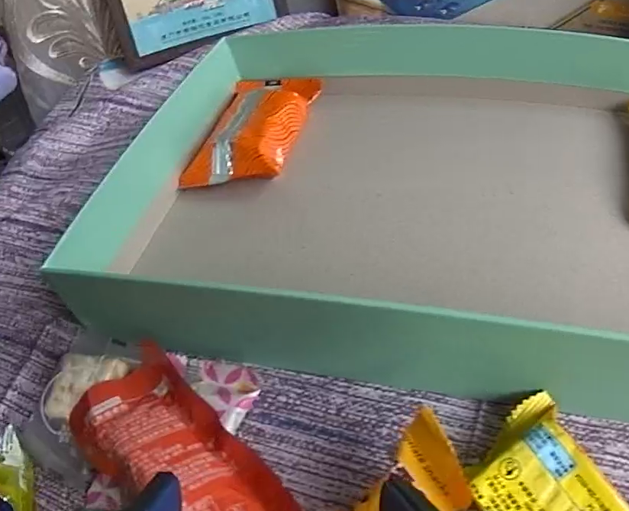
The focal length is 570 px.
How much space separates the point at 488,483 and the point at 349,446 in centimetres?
6.4

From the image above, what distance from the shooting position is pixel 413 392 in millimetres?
237

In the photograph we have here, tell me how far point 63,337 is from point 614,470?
28.7 cm

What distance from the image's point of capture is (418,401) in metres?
0.234

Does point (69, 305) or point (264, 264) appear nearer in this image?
point (69, 305)

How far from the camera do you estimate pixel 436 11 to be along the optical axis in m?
0.491

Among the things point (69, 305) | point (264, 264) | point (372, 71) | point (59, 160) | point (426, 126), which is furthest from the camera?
point (59, 160)

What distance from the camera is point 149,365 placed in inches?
10.10

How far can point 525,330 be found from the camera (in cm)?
18.4

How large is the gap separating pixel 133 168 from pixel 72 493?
0.188m

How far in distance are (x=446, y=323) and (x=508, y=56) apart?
9.38 inches

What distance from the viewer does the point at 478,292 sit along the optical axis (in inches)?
10.39

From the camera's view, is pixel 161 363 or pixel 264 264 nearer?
pixel 161 363

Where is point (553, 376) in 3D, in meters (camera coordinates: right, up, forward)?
(0.091, -0.043, 0.197)

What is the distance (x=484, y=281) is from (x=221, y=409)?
13.8 centimetres

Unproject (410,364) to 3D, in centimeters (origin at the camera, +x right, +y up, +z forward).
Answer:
(3.9, -4.3, 22.3)

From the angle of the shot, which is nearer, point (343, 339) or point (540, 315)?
point (343, 339)

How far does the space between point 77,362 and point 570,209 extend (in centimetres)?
27.3

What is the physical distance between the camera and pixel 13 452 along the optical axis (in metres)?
0.234

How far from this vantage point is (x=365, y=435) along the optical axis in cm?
22.6

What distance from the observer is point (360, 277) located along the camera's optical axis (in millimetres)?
285

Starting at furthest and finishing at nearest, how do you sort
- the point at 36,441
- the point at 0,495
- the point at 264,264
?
1. the point at 264,264
2. the point at 36,441
3. the point at 0,495

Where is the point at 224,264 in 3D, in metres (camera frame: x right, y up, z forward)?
(-0.050, -0.005, 0.313)
